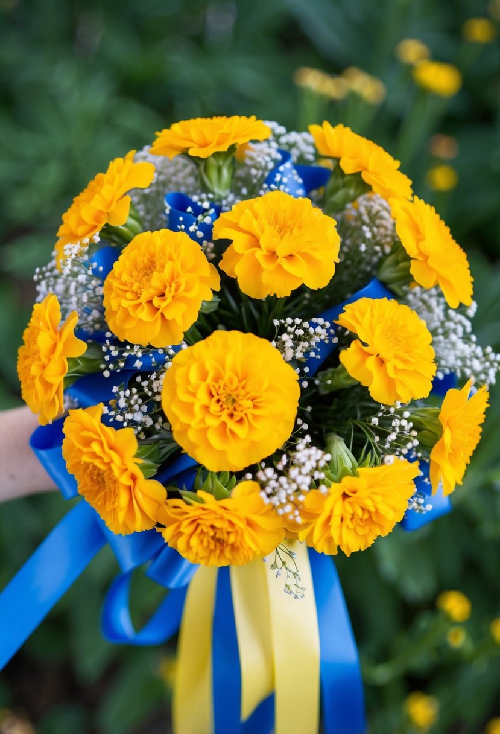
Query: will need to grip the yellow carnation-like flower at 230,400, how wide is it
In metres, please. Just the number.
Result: 0.059
